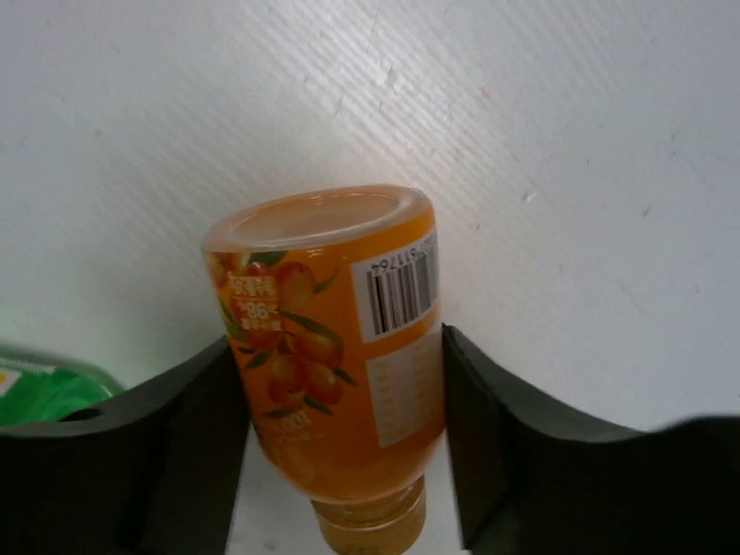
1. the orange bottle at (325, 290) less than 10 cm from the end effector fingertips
Yes.
